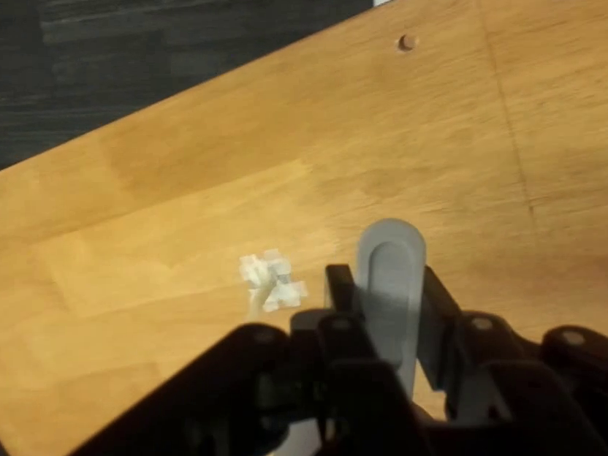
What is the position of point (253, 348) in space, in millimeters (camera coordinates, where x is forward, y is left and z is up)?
(114, 11, -26)

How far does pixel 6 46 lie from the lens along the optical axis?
1285 millimetres

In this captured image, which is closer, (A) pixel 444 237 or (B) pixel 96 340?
(A) pixel 444 237

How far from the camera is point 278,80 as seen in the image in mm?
330

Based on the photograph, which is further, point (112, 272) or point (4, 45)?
point (4, 45)

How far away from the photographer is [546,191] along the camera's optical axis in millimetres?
309

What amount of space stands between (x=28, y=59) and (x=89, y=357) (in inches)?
41.55

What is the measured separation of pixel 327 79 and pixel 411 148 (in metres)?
0.064

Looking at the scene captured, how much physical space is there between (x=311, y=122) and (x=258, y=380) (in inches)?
9.68

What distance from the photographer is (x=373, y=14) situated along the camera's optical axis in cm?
29.9

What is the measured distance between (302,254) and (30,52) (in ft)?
3.908

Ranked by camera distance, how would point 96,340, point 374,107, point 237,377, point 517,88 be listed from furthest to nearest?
1. point 96,340
2. point 374,107
3. point 517,88
4. point 237,377

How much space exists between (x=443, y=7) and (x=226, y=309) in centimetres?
26.0

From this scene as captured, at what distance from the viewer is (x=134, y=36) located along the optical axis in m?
1.160

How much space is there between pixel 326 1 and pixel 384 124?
77.5 cm

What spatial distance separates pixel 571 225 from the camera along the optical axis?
313 mm

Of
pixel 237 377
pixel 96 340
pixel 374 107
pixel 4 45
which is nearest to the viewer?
pixel 237 377

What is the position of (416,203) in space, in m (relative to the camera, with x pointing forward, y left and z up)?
(0.335, -0.069, 0.015)

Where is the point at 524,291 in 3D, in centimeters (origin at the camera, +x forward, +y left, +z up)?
(33.7, -13.5, -3.9)

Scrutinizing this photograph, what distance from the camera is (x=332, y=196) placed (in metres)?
0.351

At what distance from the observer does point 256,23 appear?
106.5 centimetres

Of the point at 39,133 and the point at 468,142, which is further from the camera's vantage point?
the point at 39,133

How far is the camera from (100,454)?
0.083 m
